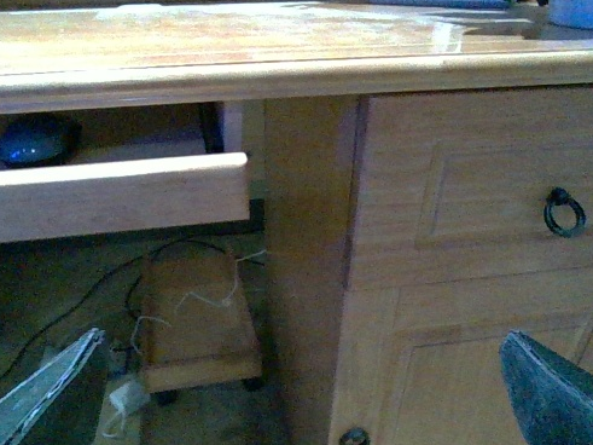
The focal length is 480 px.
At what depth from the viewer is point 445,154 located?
0.412 meters

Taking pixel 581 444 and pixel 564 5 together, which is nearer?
pixel 581 444

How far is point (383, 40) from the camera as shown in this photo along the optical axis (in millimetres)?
419

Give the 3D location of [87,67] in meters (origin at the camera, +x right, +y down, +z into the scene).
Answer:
(-0.144, -0.107, 0.324)

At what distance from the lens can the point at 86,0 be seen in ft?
2.441

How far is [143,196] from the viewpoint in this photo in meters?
0.316

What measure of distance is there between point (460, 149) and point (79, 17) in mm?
495

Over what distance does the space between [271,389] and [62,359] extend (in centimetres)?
99.0

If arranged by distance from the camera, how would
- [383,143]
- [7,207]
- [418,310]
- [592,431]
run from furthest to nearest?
[418,310] → [383,143] → [7,207] → [592,431]

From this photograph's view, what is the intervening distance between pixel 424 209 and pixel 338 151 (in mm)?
94

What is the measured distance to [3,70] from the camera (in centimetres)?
31.5

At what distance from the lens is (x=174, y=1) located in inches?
30.71

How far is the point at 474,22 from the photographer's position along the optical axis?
523mm

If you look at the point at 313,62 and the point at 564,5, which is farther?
the point at 564,5

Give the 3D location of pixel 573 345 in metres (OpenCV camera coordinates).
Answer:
(0.331, 0.148, 0.594)

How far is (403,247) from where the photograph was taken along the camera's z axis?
45.8cm

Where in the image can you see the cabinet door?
[478, 428]

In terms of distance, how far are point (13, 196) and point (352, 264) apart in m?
0.292
